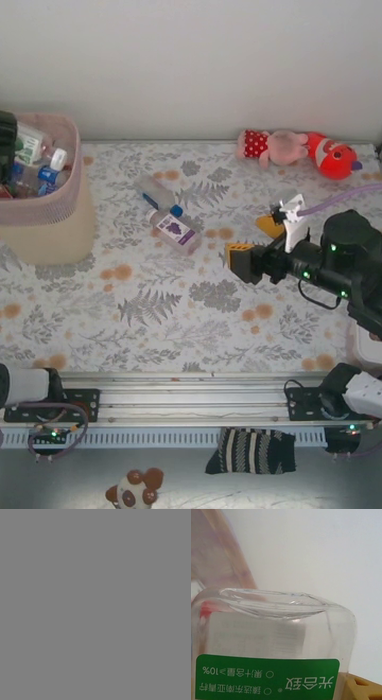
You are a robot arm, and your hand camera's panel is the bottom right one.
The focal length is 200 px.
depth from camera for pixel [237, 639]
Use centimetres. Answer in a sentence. The camera is separated from pixel [237, 639] by 7.0 cm.
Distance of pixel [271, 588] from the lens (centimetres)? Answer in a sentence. The estimated depth of pixel [271, 588] from the camera is 57.3 cm.
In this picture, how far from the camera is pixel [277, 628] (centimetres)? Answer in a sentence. Pixel [277, 628] has a depth from the camera of 7.4 cm.
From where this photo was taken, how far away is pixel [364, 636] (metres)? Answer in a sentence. From the viewpoint of this photo, pixel [364, 636] is 0.544 m away.
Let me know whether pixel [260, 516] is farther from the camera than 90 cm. No
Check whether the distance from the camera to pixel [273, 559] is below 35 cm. No
